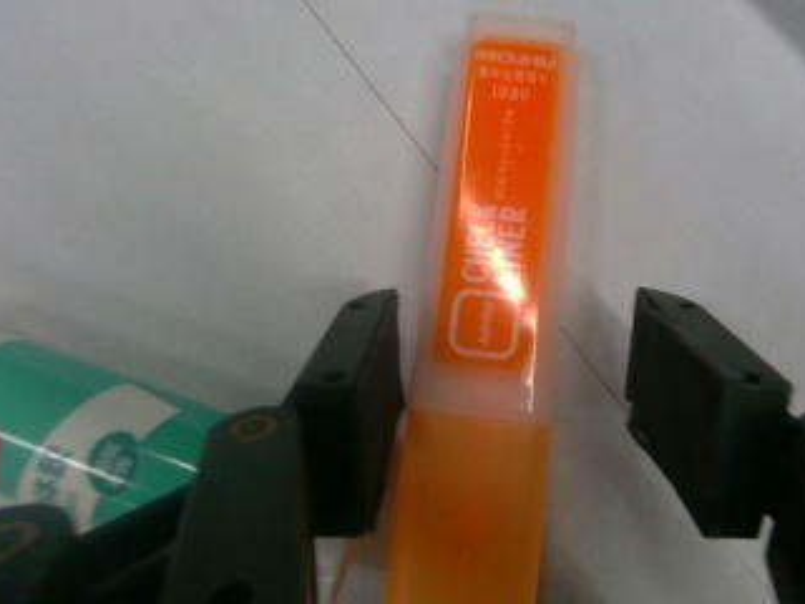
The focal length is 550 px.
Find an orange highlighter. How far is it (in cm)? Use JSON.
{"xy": [506, 237], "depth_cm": 10.0}
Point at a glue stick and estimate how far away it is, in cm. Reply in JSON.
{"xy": [71, 426], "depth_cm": 8.7}
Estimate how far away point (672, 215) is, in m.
0.12
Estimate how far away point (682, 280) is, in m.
0.12
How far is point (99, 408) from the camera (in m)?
0.09
